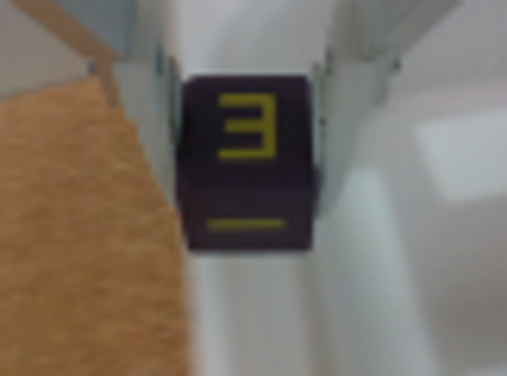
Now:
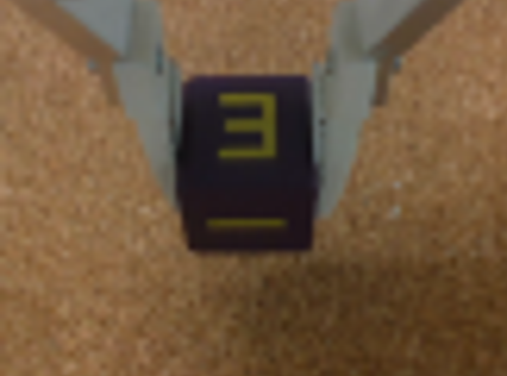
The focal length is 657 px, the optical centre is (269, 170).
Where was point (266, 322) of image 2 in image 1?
out of view
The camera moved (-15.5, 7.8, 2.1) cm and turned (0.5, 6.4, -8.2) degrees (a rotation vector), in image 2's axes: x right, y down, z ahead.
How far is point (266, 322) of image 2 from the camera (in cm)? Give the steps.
Match in image 1: out of view, so can't triangulate
Depth by eye ≈ 23.4 cm
